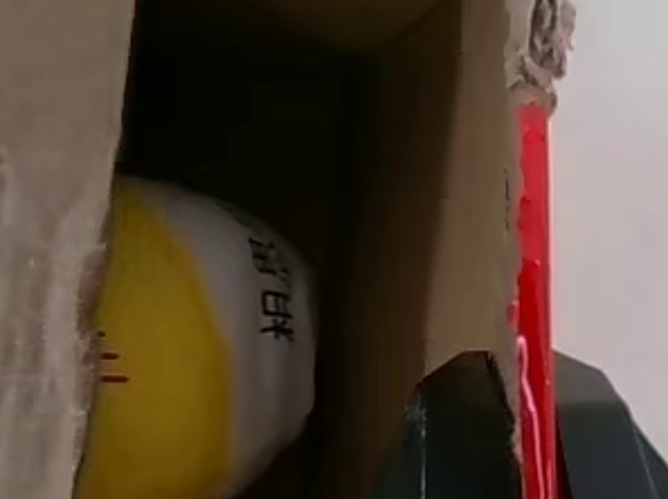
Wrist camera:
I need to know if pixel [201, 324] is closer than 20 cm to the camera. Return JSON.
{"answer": true}
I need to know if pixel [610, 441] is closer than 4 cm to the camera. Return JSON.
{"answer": false}
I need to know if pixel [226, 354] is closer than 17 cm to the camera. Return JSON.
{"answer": true}
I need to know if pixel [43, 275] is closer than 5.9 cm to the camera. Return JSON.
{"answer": false}
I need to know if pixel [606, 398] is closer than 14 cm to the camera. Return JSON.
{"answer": true}
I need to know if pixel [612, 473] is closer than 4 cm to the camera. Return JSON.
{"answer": false}
